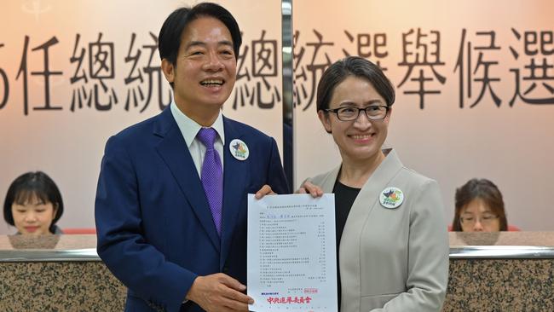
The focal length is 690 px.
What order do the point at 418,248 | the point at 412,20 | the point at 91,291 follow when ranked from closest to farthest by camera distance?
the point at 418,248 < the point at 91,291 < the point at 412,20

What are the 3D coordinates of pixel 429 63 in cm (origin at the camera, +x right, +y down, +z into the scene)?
(98, -59, 441)

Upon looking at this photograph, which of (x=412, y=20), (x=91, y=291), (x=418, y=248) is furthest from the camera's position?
(x=412, y=20)

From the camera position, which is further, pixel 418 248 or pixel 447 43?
pixel 447 43

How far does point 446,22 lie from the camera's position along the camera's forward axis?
4.39 metres

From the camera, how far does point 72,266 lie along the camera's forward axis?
195 cm

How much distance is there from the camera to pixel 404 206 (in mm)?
1522

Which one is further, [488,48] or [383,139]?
[488,48]

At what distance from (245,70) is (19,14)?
1556 mm

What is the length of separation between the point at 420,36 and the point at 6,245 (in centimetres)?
309

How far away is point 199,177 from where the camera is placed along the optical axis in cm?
164

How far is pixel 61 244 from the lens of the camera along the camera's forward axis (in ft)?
6.67

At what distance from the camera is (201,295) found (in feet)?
4.95

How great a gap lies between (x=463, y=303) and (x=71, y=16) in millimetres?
3423

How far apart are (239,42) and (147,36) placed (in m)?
2.79

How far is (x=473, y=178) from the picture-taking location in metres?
4.48

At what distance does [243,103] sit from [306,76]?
0.44 metres

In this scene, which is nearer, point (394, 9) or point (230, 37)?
point (230, 37)

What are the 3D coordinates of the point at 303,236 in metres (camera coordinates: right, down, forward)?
(0.06, 0.18, 1.56)

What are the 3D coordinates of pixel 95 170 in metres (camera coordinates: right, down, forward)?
(-1.20, 0.10, 4.55)

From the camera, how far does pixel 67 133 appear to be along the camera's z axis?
4516 mm

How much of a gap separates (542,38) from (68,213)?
10.9 ft

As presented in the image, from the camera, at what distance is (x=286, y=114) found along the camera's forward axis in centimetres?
223
